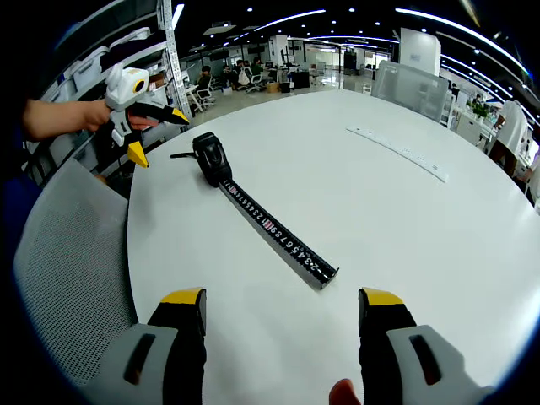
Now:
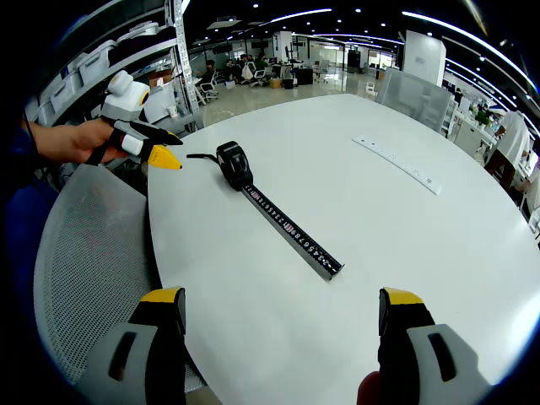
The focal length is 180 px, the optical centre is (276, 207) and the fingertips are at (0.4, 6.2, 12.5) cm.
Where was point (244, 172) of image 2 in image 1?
[220, 165]
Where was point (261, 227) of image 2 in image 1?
[239, 225]
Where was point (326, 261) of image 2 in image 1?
[315, 264]
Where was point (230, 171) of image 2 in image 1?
[205, 164]
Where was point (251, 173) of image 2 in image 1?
[229, 166]
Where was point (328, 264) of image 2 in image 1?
[318, 269]
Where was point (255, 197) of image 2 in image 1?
[232, 192]
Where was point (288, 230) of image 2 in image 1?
[267, 228]
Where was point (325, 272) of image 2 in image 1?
[314, 280]
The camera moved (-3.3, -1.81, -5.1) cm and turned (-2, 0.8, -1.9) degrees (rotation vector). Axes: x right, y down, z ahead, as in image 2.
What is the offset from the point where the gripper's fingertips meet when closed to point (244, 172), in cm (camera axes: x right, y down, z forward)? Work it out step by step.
In image 1: (220, 165)
Lens distortion: small
Without the rotation = (220, 165) rotated by (2, -0.8, 1.9) degrees = (218, 156)
Disparity in x = 218 - 244 = -26 px
Pixels from centre = 218 - 276 = -58 px
Depth = (focal length × move right - pixels from centre × move ahead) / disparity = (180 × (-3.3) - (-58) × (-5.1)) / (-26) = (-594 - 295.8) / (-26) = -889.8 / (-26) = 34.2 cm
Right of the camera ≈ -6.4 cm
Down from the camera ≈ -6.7 cm
From the fingertips = (right, down, depth) - fingertips = (-6.4, -6.7, 34.2) - (0.4, 6.2, 12.5) = (-6.8, -12.9, 21.7) cm
If I closed now, would that point be between the fingertips? no
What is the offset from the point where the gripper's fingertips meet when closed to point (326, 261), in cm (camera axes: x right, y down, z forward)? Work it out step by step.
In image 1: (315, 264)
Lens distortion: too large to triangulate
Depth by eye ≈ 22.9 cm
Right of the camera ≈ 6.8 cm
Down from the camera ≈ 7.3 cm
From the fingertips = (right, down, depth) - fingertips = (6.8, 7.3, 22.9) - (0.4, 6.2, 12.5) = (6.4, 1.1, 10.4) cm
If I closed now, would that point be between the fingertips? no
